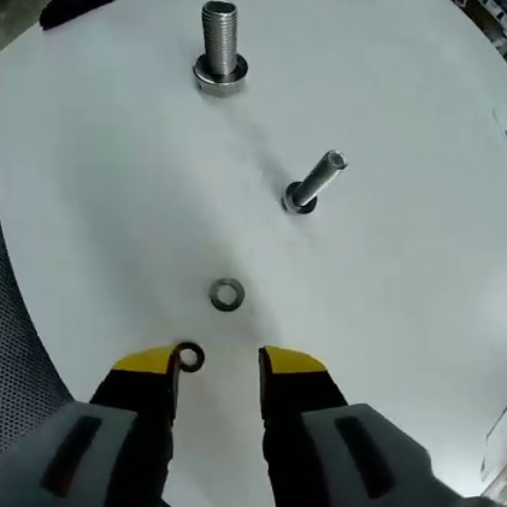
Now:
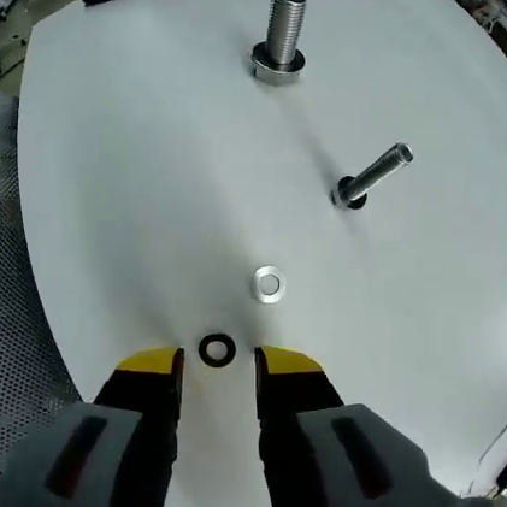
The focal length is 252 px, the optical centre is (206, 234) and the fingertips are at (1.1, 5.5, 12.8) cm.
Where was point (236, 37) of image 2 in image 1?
[185, 49]
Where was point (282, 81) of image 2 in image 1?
[227, 91]
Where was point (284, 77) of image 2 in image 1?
[228, 88]
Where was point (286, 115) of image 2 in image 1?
[232, 125]
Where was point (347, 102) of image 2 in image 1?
[296, 102]
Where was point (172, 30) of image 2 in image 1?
[123, 51]
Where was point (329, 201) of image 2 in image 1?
[280, 208]
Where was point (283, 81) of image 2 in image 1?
[228, 91]
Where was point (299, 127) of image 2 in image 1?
[246, 136]
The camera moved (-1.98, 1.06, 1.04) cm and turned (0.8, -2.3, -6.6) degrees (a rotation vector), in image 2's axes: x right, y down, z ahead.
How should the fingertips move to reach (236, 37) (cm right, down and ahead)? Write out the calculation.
Same point in image 1: (185, 49)
Lens distortion: too large to triangulate
Estimated depth ≈ 15.9 cm
Right of the camera ≈ 2.5 cm
Down from the camera ≈ -16.1 cm
From the fingertips = (right, down, depth) - fingertips = (2.5, -16.1, 15.9) - (1.1, 5.5, 12.8) = (1.4, -21.6, 3.1) cm
Between the fingers? no
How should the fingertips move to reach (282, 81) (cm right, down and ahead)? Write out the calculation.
Same point in image 1: (227, 91)
Lens distortion: too large to triangulate
Estimated depth ≈ 13.8 cm
Right of the camera ≈ 5.0 cm
Down from the camera ≈ -10.1 cm
From the fingertips = (right, down, depth) - fingertips = (5.0, -10.1, 13.8) - (1.1, 5.5, 12.8) = (3.9, -15.6, 1.0) cm
Between the fingers? no
